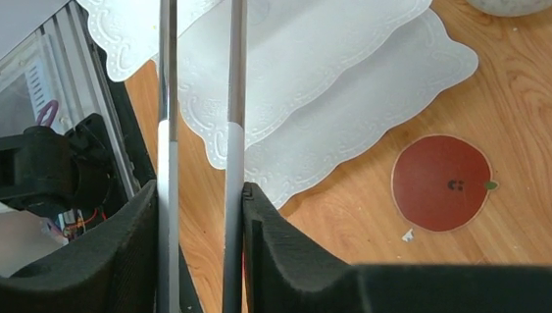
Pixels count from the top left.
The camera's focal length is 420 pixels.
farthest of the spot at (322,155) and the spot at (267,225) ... spot at (322,155)
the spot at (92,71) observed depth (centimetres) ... 57.9
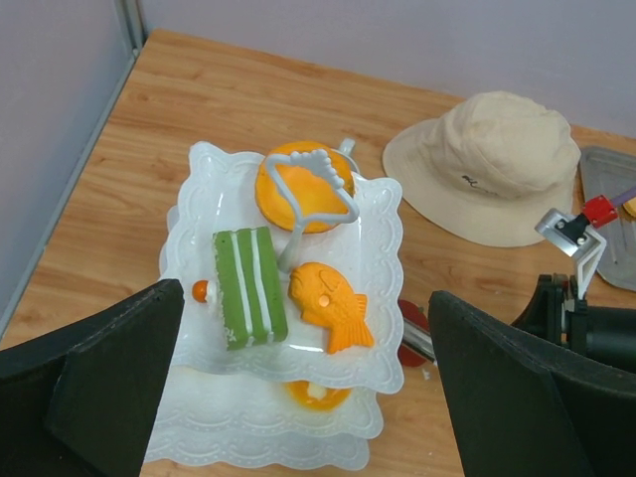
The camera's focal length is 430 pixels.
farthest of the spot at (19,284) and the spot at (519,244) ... spot at (519,244)
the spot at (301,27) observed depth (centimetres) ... 66.4
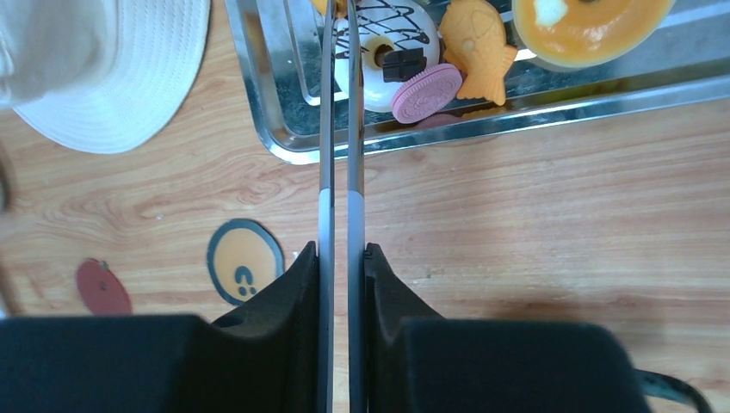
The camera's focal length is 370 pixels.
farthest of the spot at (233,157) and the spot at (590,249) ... spot at (233,157)
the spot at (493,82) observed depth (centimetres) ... 21.3
